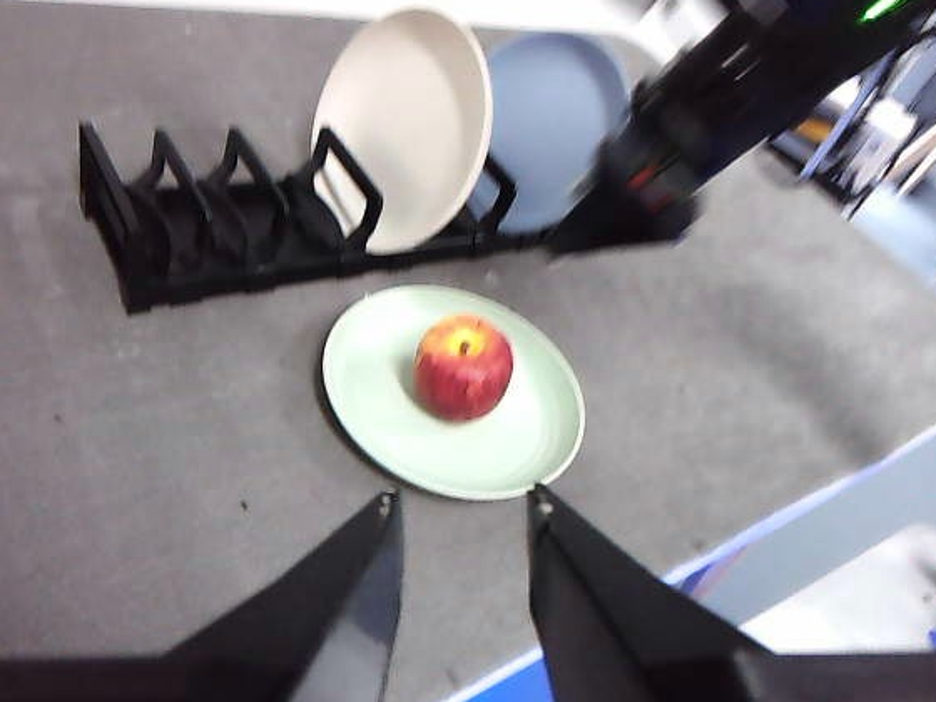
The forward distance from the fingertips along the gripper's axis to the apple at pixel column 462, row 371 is 36 centimeters.
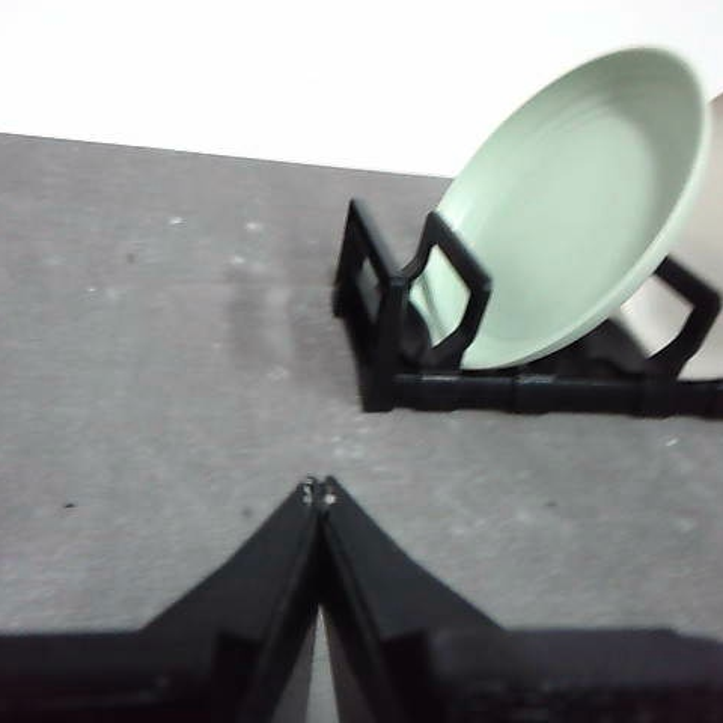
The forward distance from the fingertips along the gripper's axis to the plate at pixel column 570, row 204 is 29 centimeters.
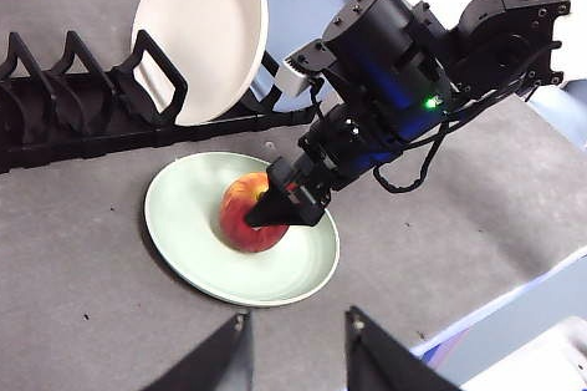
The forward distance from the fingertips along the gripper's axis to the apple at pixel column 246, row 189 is 38 centimeters.
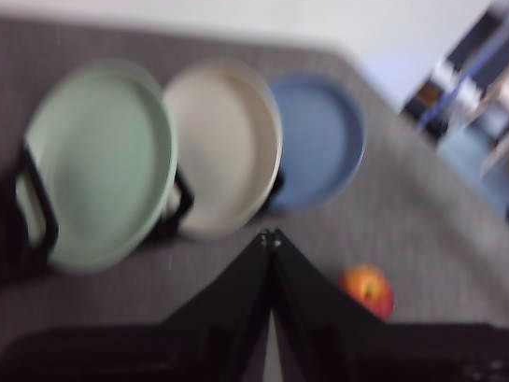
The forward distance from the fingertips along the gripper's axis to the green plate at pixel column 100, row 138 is 29 centimeters.
